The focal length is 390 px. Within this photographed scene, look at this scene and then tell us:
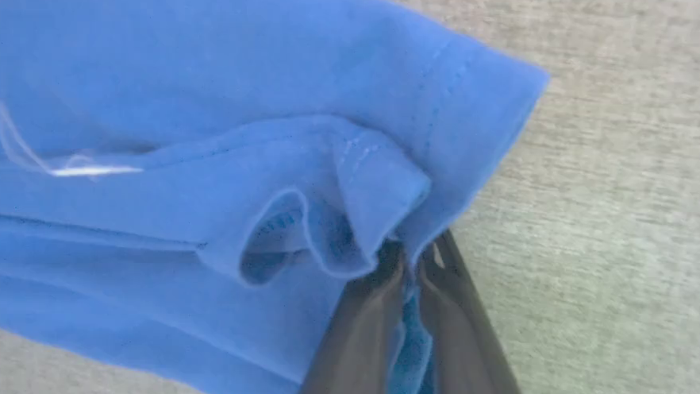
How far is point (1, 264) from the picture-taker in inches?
4.92

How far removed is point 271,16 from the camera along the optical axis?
0.09m

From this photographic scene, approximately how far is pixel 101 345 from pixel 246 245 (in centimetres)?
6.6

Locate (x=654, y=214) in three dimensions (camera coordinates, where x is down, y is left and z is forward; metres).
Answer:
(0.004, -0.070, 0.083)

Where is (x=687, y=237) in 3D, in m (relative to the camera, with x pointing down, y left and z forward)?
(0.010, -0.078, 0.082)

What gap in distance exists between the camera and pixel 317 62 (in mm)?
87

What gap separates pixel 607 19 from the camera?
0.08m

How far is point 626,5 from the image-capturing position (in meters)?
0.08

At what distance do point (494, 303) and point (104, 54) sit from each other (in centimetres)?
11.6

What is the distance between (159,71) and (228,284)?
0.06m

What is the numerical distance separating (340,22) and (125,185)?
0.228 feet

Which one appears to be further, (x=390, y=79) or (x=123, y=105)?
(x=123, y=105)

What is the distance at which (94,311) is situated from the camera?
12.5 cm

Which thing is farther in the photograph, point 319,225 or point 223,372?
point 223,372

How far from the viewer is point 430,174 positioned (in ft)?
0.27

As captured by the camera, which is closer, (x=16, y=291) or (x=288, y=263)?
(x=288, y=263)

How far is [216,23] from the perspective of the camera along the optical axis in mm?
91
